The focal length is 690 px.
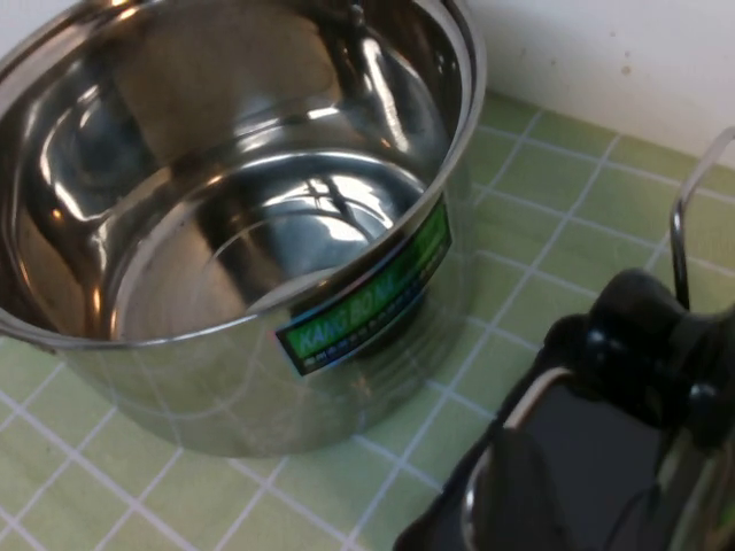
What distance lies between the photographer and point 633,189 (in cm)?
38.2

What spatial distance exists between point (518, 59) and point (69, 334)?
296mm

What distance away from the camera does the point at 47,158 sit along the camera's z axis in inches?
13.94

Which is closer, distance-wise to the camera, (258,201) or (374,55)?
(374,55)

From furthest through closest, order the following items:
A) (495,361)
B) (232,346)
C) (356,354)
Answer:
(495,361) → (356,354) → (232,346)

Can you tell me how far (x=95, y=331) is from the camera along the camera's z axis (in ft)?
1.23

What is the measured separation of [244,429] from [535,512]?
230mm

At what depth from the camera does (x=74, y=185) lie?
370 millimetres

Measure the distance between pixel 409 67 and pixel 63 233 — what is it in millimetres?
197

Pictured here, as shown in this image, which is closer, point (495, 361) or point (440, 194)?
point (440, 194)

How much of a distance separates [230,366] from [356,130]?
207mm

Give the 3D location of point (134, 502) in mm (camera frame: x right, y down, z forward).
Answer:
(-110, 101, 335)

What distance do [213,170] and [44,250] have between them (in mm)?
117

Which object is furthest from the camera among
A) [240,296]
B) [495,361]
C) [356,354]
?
[240,296]

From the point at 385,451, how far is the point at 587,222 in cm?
16.6

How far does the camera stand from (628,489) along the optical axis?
0.965 ft

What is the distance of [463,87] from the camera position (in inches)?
10.53

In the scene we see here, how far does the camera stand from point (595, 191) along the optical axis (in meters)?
0.39

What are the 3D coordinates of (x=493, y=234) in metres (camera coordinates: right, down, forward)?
(0.071, -0.031, 0.387)

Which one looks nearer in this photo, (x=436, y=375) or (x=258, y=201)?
(x=436, y=375)

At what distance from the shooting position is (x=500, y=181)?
408mm

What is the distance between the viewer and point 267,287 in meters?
0.40

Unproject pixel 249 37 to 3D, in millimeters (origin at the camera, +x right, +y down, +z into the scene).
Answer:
(-64, -141, 389)
